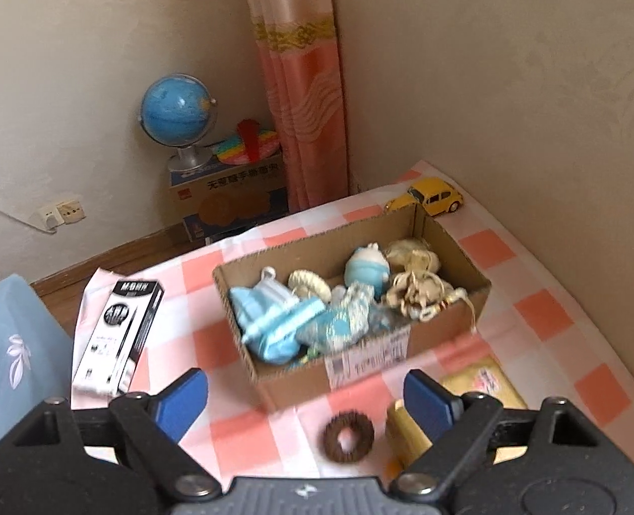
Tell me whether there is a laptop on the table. No, there isn't.
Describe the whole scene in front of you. A table with a pink and white checked cloth holds an open cardboard box filled with blue and cream items, along with a yellow toy car, a black and white package, a brown ring-shaped item and a gold package. Behind the table, a blue globe stands on another box beside a pink curtain. Two black gripper fingers with blue pads reach in from the bottom of the view.
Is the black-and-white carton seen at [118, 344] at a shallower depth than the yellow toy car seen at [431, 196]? Yep.
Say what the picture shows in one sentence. A gripper with blue pads faces a checked tablecloth with an open box of assorted items on it, in the corner of a room.
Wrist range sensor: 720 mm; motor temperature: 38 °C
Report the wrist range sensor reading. The wrist range sensor reads 720 mm.
